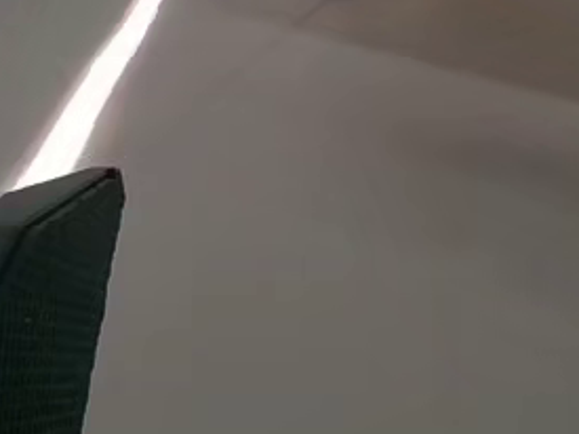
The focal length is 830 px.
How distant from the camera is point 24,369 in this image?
75 mm

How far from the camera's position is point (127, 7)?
1.619 feet

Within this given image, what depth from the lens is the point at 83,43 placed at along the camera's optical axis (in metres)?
0.452

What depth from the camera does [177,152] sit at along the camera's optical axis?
0.364 metres

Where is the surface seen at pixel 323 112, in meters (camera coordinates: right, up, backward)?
(0.016, 0.050, -0.395)

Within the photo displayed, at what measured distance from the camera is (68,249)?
87 mm

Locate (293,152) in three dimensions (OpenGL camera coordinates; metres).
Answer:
(0.002, 0.029, -0.365)

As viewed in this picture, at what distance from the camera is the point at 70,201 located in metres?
0.089

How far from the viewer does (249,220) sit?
32.3 centimetres

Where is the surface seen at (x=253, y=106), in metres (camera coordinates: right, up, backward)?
(-0.017, 0.054, -0.399)

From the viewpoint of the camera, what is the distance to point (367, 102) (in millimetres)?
405

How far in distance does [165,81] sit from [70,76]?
0.158ft

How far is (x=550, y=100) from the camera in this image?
0.415 metres
